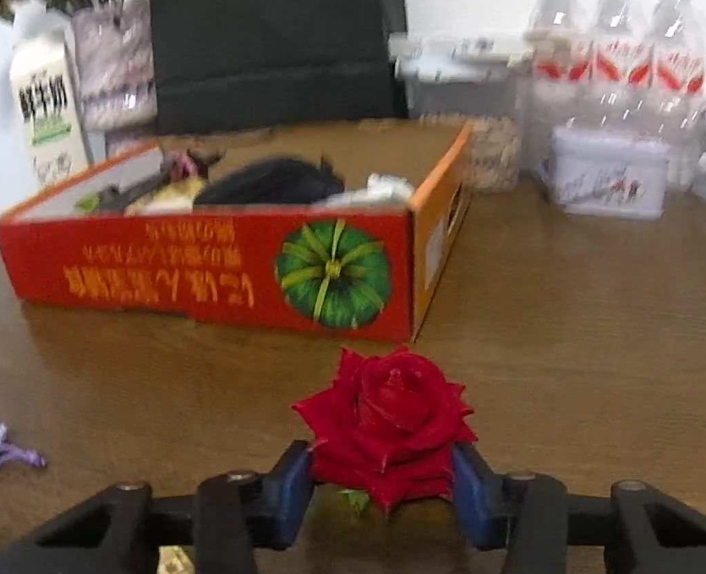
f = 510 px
Operator: If you measured from the camera, would the red rose at (386, 421) or the tin at (610, 178) be closer? Return JSON.
Robot: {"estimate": "red rose"}
Operator: From where this photo was taken, how far away is the spot at (559, 282), in centimeters? Return JSON.
Robot: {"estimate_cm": 29.5}
Operator: What distance separates the red rose at (386, 421) from the tin at (610, 178), in centimeters? Return JSON.
Robot: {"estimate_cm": 34.8}
Operator: What is the distance between the spot at (93, 304) and the spot at (40, 182), measured point to point, in centimeters? Return JSON.
Robot: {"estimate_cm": 31.5}
Operator: Need depth of the spot at (332, 509) from the camera. I need it in centimeters. Return JSON.
Robot: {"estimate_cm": 16.5}
Operator: Tell me which of the spot at (40, 182) and the spot at (93, 304) sits nearer to the lens. Return JSON.
Robot: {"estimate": "spot at (93, 304)"}
Operator: Is the spot at (552, 554) further back in the scene than the spot at (625, 304)? Return JSON.
Robot: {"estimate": false}
Operator: Please report the distance between the lens and the spot at (593, 523). I need it in centimeters. Return JSON.
Robot: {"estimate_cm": 8.0}
